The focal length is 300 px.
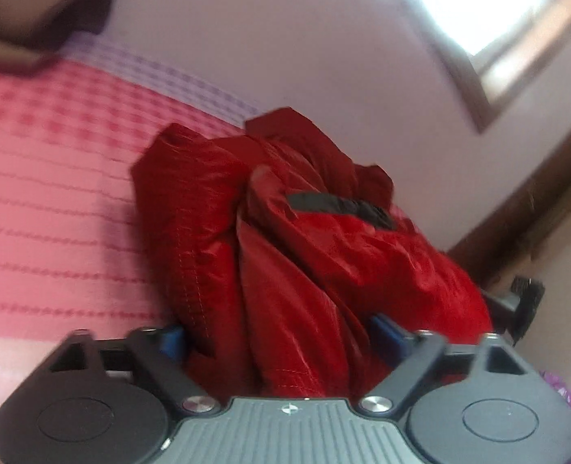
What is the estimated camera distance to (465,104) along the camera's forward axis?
0.570 metres

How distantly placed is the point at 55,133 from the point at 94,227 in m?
0.084

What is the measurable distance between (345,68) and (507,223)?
1.151 meters

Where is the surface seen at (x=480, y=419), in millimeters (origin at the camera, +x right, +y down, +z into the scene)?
(42, 40, 46)

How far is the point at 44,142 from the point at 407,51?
1.819ft

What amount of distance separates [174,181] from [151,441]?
120 millimetres

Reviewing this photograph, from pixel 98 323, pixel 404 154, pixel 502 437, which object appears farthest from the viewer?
pixel 404 154

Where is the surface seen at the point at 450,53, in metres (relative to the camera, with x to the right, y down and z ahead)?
(0.328, -0.364, 0.469)

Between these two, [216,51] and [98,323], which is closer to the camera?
[98,323]

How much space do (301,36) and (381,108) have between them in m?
0.218

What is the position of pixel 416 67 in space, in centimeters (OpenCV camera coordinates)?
(24.7, -31.5, 47.9)

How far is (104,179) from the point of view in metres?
0.162

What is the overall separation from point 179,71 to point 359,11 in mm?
290

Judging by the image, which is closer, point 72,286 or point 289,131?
point 72,286

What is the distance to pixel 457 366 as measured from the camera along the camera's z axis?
77 millimetres

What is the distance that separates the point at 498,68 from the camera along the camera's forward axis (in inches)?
23.31

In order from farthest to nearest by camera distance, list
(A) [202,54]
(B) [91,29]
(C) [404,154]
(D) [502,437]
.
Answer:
(C) [404,154]
(A) [202,54]
(B) [91,29]
(D) [502,437]

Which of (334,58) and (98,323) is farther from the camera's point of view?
(334,58)

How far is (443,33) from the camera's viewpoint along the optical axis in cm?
43.6

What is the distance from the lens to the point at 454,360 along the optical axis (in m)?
0.078

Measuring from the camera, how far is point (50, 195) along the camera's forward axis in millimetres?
126

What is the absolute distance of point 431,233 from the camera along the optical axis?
0.868 metres

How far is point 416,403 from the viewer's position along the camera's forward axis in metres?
0.056
